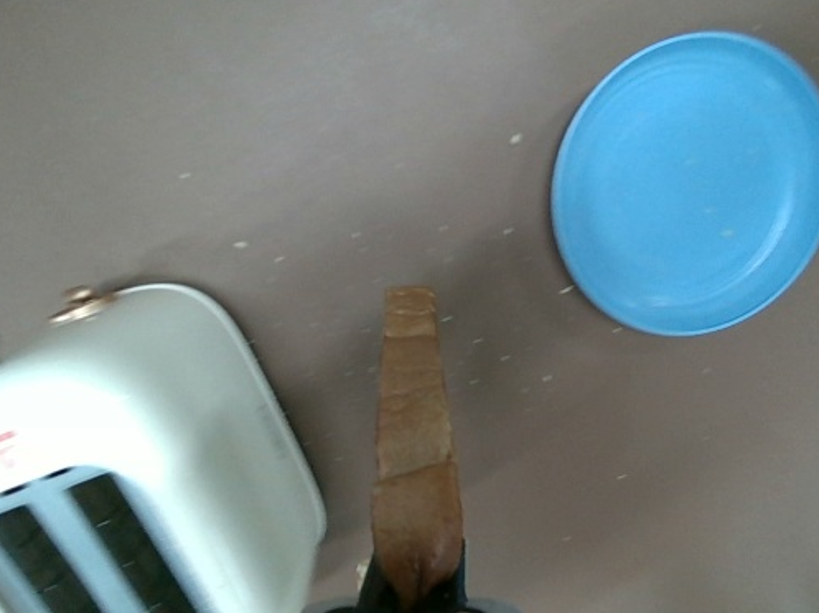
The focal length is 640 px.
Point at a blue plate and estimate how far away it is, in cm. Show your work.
Pixel: (696, 178)
Edge pixels: (585, 293), (805, 73)
Size in the image = sqrt((805 - 585)^2 + (293 - 73)^2) = 311 px
Real size ≈ 20.2 cm
Depth = focal length * real size / size in the image = 640 * 20.2 / 311 = 41.6 cm
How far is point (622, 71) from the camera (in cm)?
40.5
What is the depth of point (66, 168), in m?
0.401
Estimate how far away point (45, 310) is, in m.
0.423
